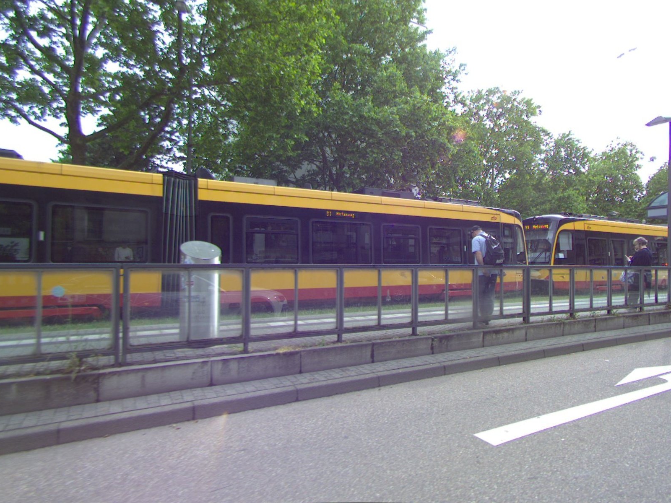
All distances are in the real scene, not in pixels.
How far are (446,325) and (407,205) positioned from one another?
7.34 metres

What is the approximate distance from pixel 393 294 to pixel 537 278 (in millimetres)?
7427

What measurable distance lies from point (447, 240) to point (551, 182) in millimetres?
38072

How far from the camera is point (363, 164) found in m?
20.9

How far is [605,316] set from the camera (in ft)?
25.3

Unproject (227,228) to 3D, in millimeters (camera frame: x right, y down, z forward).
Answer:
(-2647, -548, 10401)

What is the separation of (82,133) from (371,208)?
13115 mm

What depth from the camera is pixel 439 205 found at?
13.5 metres

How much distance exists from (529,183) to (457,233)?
34847 millimetres

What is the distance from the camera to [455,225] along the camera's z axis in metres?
13.9

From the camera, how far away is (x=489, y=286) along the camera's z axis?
265 inches

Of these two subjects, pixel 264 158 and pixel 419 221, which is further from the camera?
pixel 264 158

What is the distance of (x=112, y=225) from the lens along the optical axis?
452 inches

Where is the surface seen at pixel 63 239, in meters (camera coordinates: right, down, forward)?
(-6.89, -0.30, 10.98)

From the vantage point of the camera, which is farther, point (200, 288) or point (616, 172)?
point (616, 172)

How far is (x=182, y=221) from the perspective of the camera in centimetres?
998

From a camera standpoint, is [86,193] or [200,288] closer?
[200,288]

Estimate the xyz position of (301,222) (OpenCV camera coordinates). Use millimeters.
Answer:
(-896, -736, 11116)

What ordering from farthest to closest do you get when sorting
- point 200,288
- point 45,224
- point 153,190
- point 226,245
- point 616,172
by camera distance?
point 616,172 > point 226,245 > point 153,190 > point 45,224 > point 200,288

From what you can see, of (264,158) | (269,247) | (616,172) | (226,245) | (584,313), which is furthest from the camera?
(616,172)

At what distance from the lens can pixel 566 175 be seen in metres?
44.6

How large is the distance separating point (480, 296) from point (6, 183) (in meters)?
9.12

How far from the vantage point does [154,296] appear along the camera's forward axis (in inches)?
378
